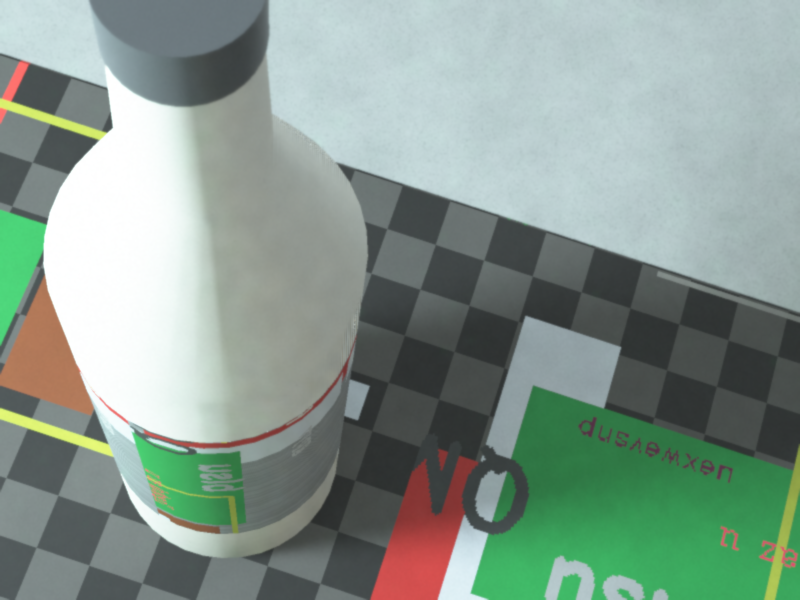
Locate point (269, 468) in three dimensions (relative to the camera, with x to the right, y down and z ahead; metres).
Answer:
(-0.036, 0.046, 0.410)

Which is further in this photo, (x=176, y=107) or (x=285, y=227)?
(x=285, y=227)

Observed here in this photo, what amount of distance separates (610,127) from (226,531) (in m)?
0.884

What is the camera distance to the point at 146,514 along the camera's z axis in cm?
49.6

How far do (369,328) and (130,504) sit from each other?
10.6 centimetres

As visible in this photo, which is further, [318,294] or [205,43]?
[318,294]

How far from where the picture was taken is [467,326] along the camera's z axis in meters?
0.550

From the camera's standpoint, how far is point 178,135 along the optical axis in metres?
0.267

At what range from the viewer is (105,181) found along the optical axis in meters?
0.310

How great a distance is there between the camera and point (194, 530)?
475 millimetres

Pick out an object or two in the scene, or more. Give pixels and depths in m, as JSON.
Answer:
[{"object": "bottle", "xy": [208, 280], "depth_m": 0.312}]

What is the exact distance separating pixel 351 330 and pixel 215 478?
71 mm

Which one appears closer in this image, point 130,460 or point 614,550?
point 130,460

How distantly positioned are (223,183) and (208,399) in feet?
0.228

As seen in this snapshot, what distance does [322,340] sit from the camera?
343 mm

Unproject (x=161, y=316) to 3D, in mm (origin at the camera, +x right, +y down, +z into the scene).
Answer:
(-51, 4, 321)

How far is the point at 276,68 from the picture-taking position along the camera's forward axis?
129.0 centimetres

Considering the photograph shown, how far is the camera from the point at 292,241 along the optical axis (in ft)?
1.045
